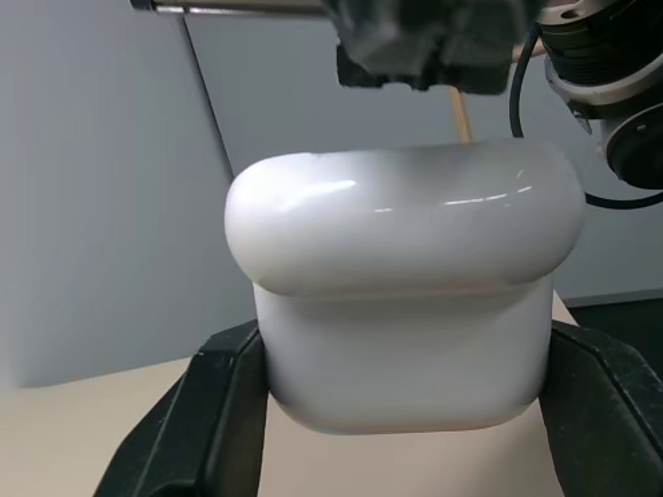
Width-wise, the glossy white pebble-shaped case @ (405,302) comes in at 5 cm.
